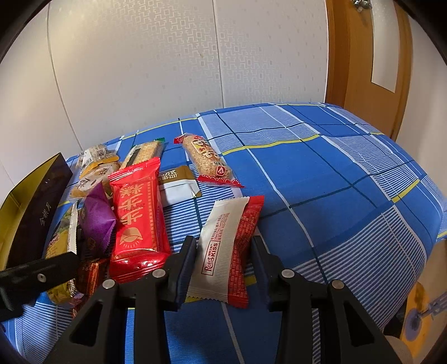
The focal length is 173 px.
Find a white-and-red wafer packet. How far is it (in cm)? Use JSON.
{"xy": [223, 251], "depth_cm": 11.1}
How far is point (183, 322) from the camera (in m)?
0.092
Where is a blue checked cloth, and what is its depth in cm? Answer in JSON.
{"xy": [320, 182], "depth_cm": 17.0}
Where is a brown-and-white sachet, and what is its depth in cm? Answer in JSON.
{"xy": [175, 184], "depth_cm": 16.9}
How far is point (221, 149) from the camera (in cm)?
22.9
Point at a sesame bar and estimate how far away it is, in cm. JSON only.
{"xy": [206, 159], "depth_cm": 17.3}
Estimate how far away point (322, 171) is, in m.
0.182
